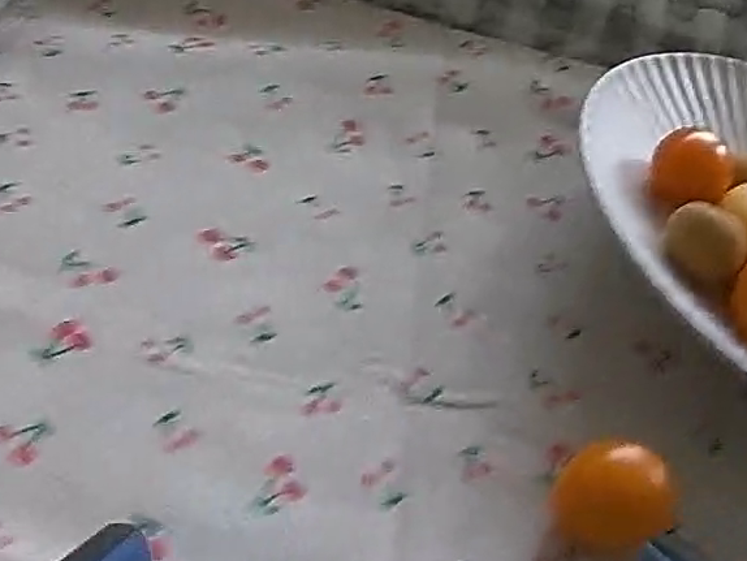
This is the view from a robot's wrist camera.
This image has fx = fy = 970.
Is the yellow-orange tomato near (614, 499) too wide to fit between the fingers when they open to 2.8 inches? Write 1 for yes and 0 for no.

0

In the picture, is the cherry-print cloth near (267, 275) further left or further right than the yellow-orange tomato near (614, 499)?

left

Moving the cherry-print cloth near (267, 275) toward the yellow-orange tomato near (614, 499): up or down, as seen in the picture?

down

